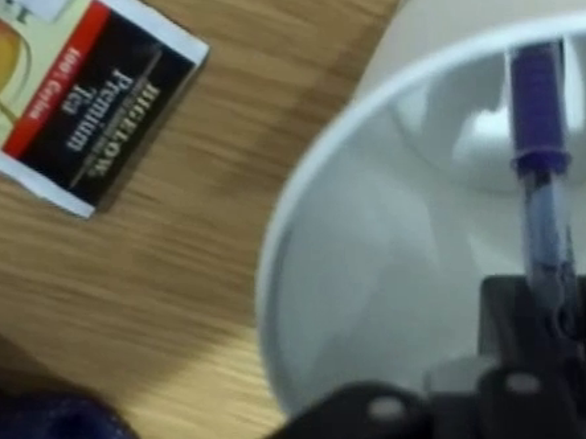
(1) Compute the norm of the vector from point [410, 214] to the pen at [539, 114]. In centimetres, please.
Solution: 4.8
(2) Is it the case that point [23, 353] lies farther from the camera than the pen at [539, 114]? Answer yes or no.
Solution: yes
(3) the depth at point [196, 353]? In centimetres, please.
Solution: 26.1
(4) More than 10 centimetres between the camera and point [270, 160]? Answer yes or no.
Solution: yes
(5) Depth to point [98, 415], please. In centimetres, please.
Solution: 26.6
